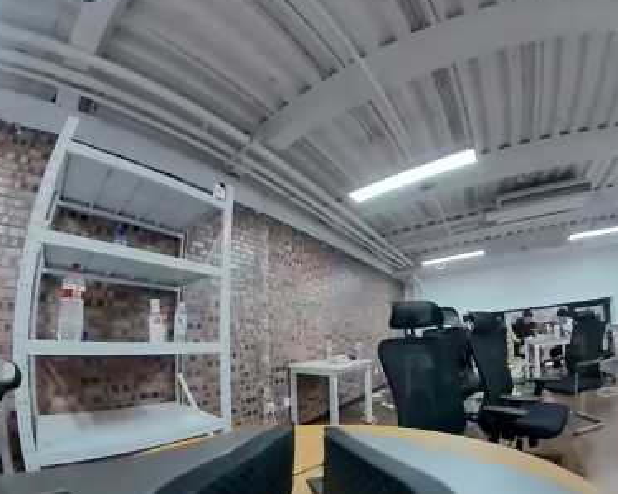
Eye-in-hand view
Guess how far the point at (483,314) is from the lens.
4.7 ft
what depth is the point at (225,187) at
4.9 ft
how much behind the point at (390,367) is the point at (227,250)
1.1 ft
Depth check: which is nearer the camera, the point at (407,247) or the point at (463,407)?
the point at (463,407)
